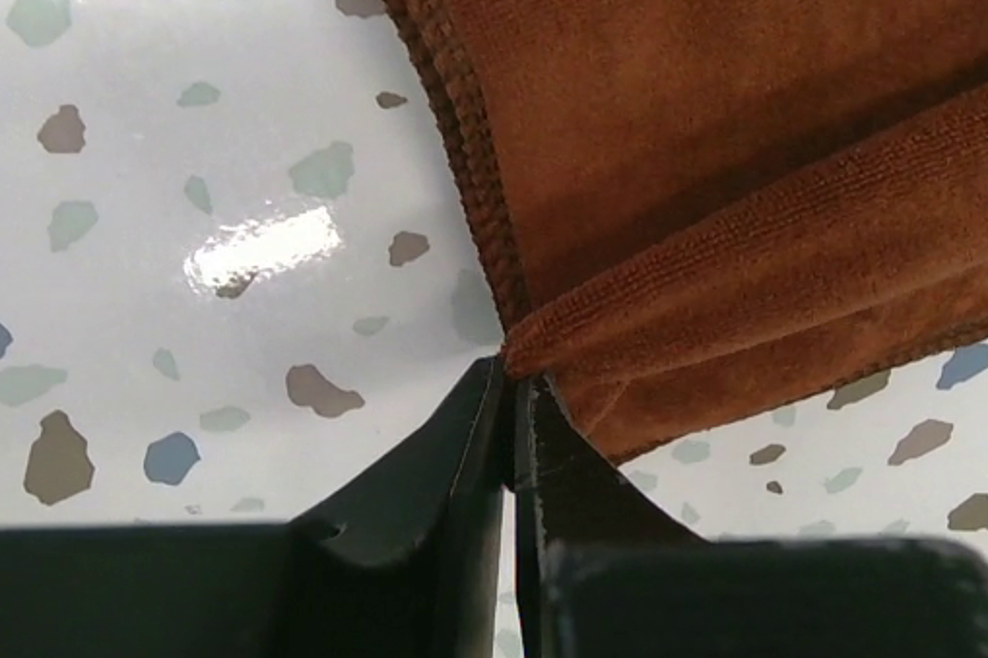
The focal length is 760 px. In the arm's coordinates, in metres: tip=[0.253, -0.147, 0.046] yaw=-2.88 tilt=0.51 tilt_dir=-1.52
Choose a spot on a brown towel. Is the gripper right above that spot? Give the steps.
Brown towel: at (787, 59)
Spot straight below the gripper: (503, 331)
Gap right in the image ~ 0.061 m
Gap up in the image ~ 0.057 m
Image right, in the arm's axes = (cos(yaw), sin(yaw)) = (cos(-2.88), sin(-2.88)) = (-0.966, -0.259)
Image up, in the arm's axes = (-sin(yaw), cos(yaw)) = (0.259, -0.966)
Move = gap right * image right + gap up * image up = 0.061 * (-0.966, -0.259) + 0.057 * (0.259, -0.966) = (-0.044, -0.071) m
Goal = tip + move = (0.253, -0.147) + (-0.044, -0.071) = (0.209, -0.218) m
Distance to move = sqrt((-0.044)**2 + (-0.071)**2) = 0.084 m
Lined up (within 0.02 m)? 0.084 >= 0.02, so no
